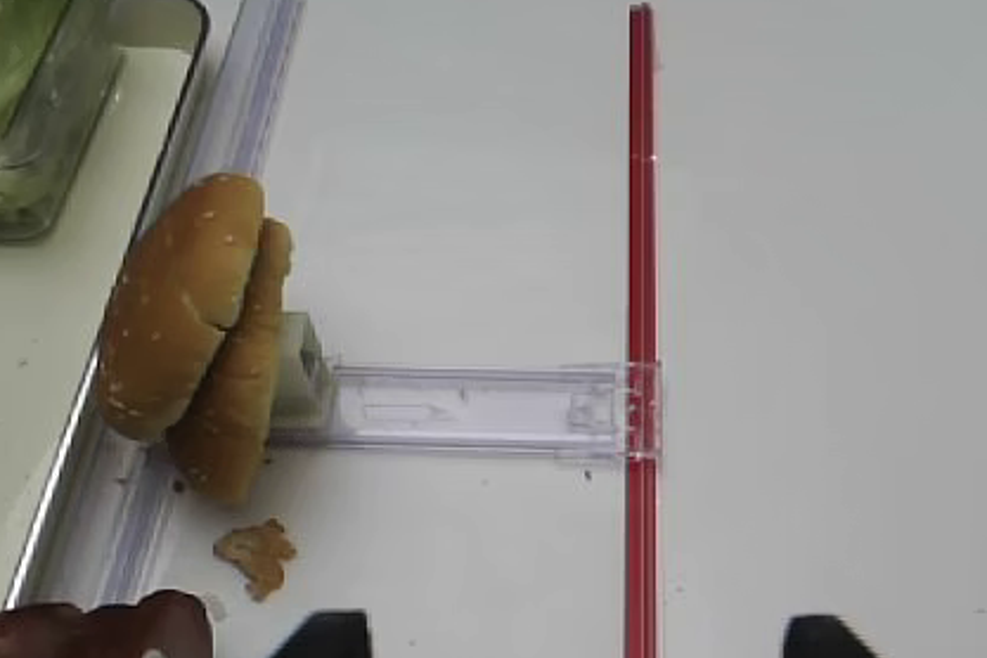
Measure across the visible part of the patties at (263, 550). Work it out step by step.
Physical size ≈ 1.9 cm
Opposite edges: (239, 572), (285, 531)
Apparent size = √((285 - 239)² + (572 - 531)²) = 62 px
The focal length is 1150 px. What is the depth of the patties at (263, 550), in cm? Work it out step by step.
Depth = focal length · physical size / apparent size = 1150 · 1.9 / 62 = 35.2 cm
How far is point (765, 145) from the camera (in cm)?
48.1
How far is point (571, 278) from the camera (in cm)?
43.9
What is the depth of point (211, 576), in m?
0.366
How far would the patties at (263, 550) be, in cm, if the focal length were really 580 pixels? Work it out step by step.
Depth = focal length · physical size / apparent size = 580 · 1.9 / 62 = 17.8 cm
